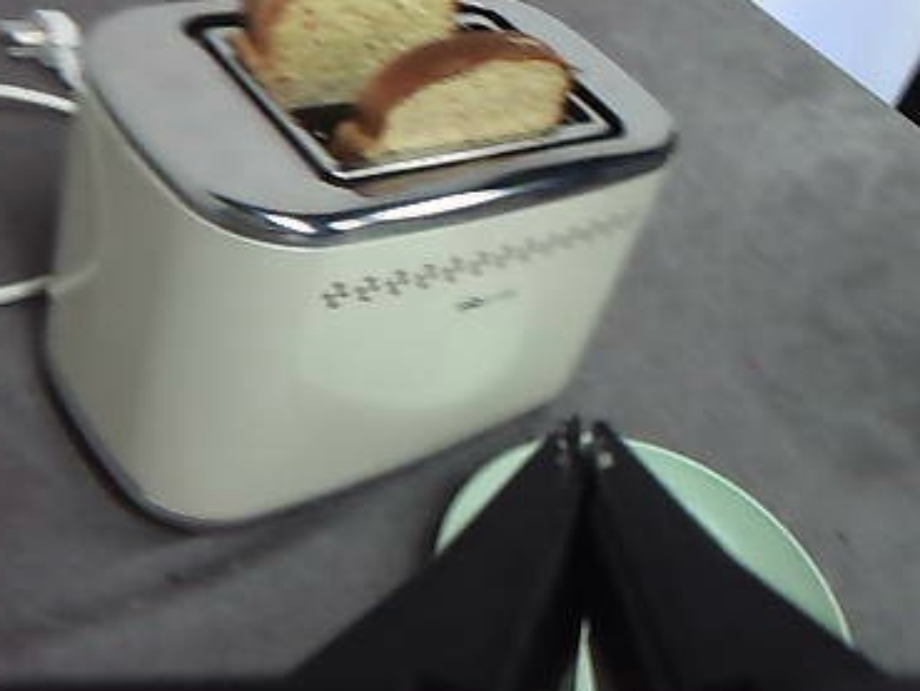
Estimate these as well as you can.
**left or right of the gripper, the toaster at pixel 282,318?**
left

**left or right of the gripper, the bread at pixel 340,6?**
left

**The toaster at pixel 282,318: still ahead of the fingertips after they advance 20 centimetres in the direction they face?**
yes

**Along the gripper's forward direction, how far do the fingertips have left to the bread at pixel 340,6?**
~35.3 centimetres

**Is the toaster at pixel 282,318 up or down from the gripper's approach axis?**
down

